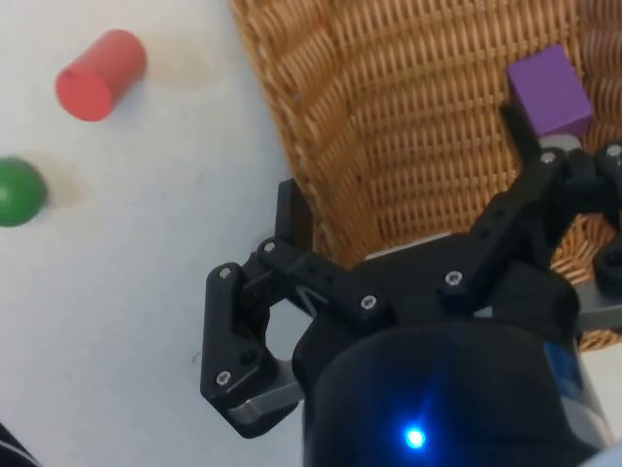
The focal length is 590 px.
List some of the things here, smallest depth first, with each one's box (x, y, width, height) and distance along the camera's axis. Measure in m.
1. red cylinder: [56, 30, 91, 92]; 0.301 m
2. brown wicker basket: [229, 0, 393, 282]; 0.340 m
3. green ball: [0, 158, 47, 69]; 0.384 m

